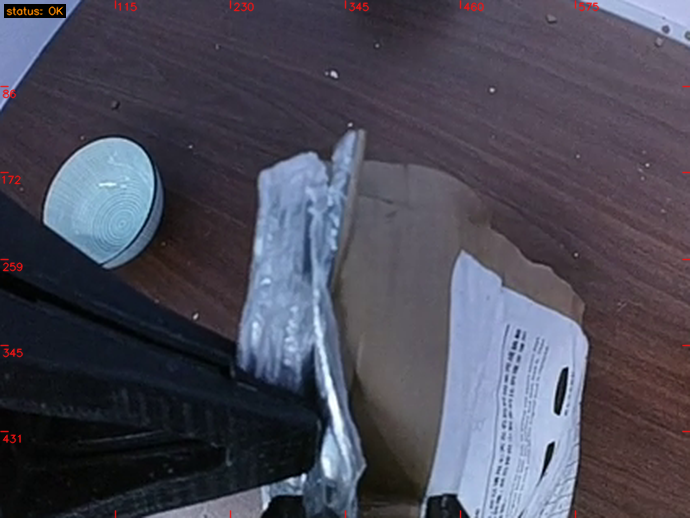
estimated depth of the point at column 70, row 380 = 7.1 cm
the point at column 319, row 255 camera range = 9.0 cm
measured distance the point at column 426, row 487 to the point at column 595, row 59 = 44.8 cm
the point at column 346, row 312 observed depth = 9.1 cm
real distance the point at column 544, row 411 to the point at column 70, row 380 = 15.2 cm
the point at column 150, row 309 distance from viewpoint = 8.8 cm
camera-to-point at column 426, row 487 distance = 9.6 cm
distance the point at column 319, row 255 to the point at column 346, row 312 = 1.0 cm
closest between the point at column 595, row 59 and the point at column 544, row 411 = the point at column 544, row 411
